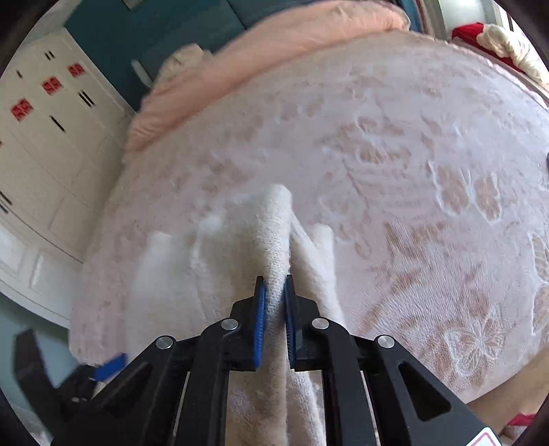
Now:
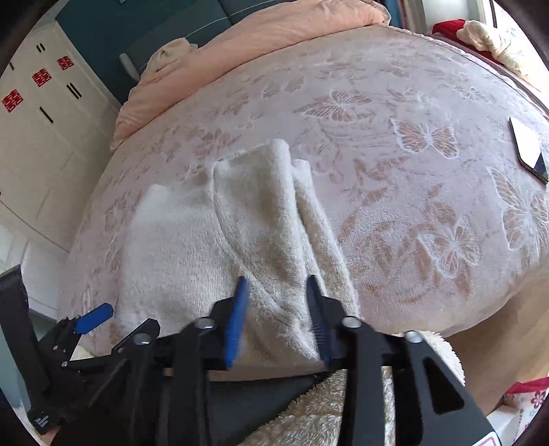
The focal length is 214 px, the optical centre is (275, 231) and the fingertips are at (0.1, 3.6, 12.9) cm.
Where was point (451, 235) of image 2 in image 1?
[479, 331]
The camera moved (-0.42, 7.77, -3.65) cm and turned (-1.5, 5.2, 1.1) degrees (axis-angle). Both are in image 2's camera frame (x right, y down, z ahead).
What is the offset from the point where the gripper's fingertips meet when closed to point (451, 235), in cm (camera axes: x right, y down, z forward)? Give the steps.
Match in image 1: (479, 331)
Lens distortion: too large to triangulate
Depth by eye ≈ 16.0 cm
Right of the camera ≈ 17.7 cm
Down from the camera ≈ 0.5 cm
From the fingertips = (right, down, depth) - fingertips = (17.7, 0.5, 16.0) - (0.1, 3.6, 12.9) = (17.6, -3.1, 3.1) cm
Between the fingers? no
